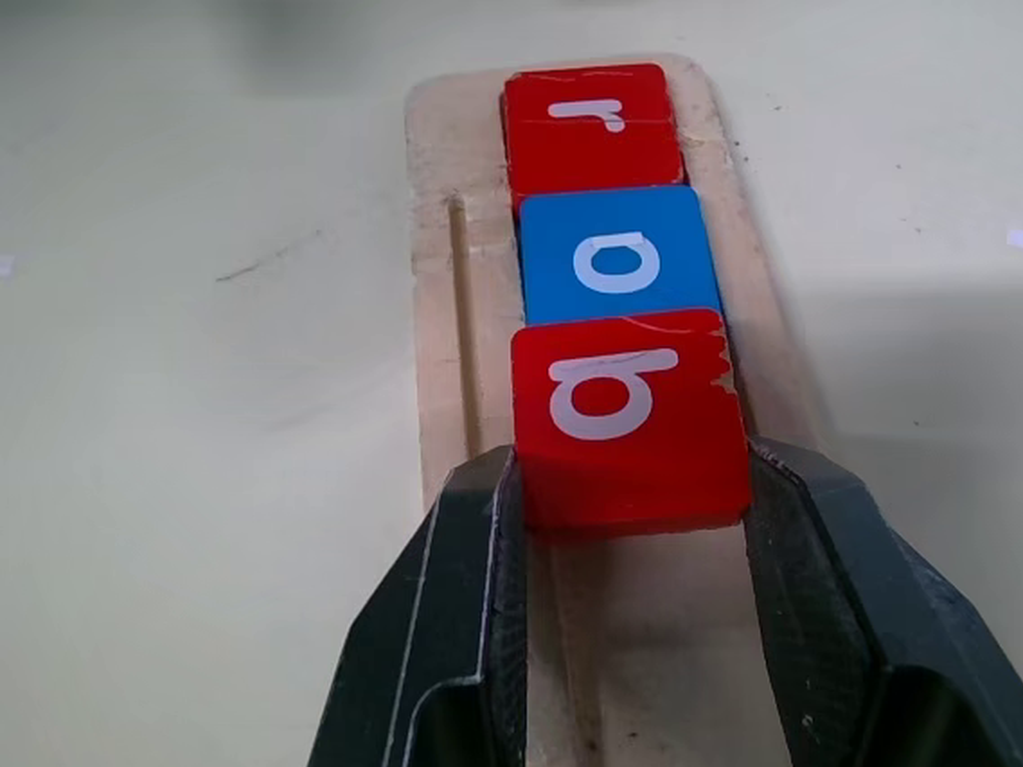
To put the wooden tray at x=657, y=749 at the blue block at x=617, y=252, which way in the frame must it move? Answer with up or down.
Up.
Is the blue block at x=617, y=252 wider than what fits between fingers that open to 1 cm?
Yes.
